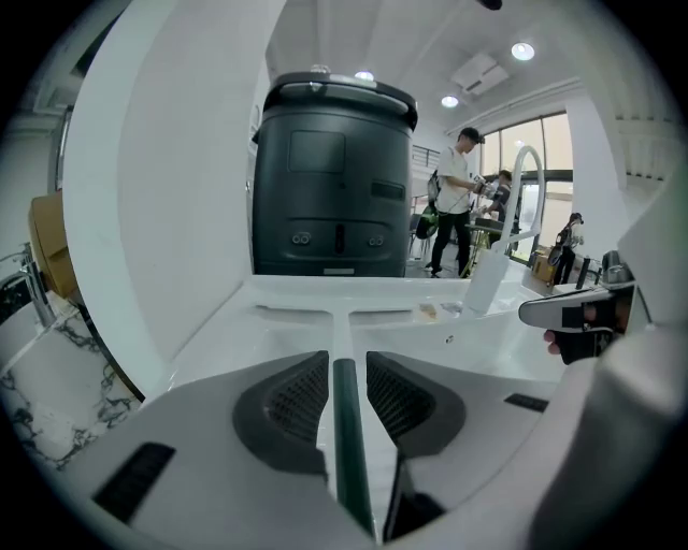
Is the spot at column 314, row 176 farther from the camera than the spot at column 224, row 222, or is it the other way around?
spot at column 314, row 176
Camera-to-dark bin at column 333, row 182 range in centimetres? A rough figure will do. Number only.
42
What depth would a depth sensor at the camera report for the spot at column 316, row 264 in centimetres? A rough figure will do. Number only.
49
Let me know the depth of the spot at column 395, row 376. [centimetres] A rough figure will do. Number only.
8
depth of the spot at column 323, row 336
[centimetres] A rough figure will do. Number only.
21
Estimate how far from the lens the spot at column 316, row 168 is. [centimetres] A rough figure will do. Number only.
40
